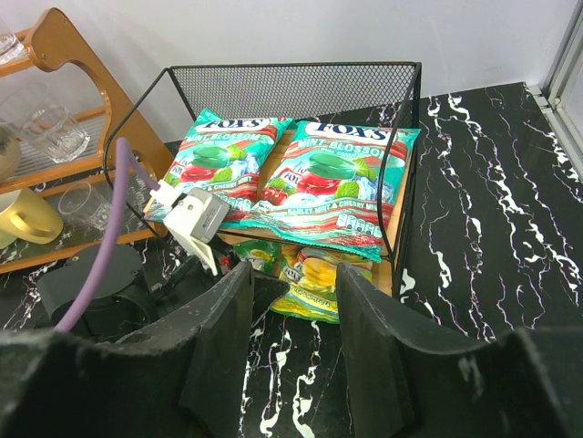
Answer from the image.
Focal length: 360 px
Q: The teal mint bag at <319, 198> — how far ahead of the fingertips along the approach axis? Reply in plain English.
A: The teal mint bag at <319, 198> lies ahead of the gripper tips, along the gripper axis, by 0.145 m.
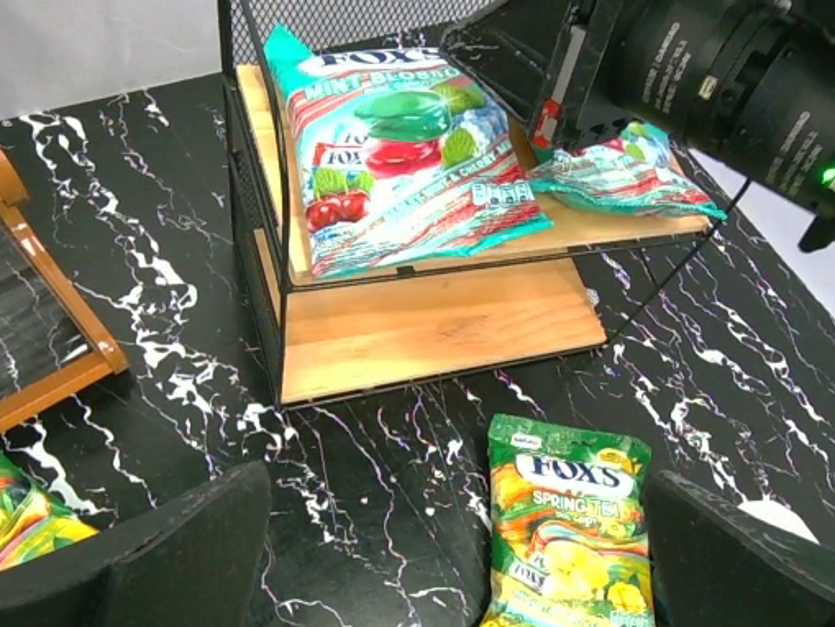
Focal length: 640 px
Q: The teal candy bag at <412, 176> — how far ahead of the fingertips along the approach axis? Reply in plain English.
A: The teal candy bag at <412, 176> lies ahead of the gripper tips, along the gripper axis, by 0.220 m.
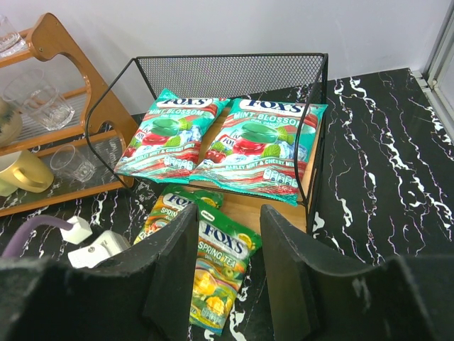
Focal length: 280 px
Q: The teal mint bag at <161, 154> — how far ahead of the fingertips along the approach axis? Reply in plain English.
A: The teal mint bag at <161, 154> lies ahead of the gripper tips, along the gripper axis, by 0.175 m.
